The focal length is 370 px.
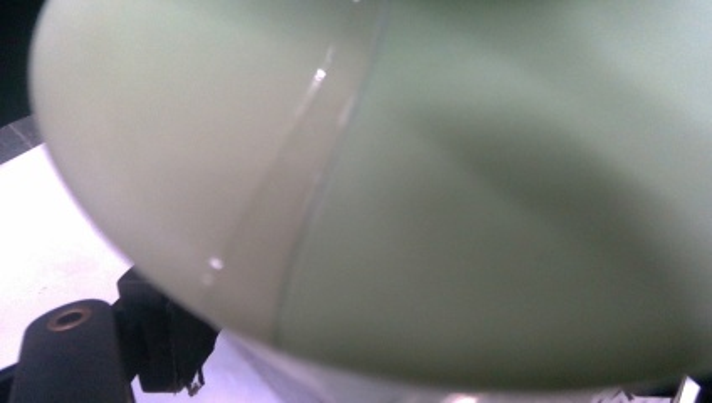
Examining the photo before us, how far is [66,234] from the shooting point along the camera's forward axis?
31.5 centimetres

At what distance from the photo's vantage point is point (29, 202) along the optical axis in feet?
1.083

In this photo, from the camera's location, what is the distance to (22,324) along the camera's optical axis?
0.273 m

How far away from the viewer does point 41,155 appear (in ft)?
1.183

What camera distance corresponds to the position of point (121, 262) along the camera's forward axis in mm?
304

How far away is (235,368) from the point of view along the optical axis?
263 mm

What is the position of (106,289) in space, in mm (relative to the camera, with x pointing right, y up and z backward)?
(-199, -71, -290)

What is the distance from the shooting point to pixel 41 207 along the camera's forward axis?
0.328m

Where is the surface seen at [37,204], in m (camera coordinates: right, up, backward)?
(-0.289, -0.003, -0.330)

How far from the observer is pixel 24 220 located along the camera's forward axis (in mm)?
320

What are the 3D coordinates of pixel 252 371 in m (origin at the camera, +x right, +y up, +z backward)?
(-0.074, -0.123, -0.262)

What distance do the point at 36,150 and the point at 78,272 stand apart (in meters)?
0.158

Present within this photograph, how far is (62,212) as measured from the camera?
1.071 ft
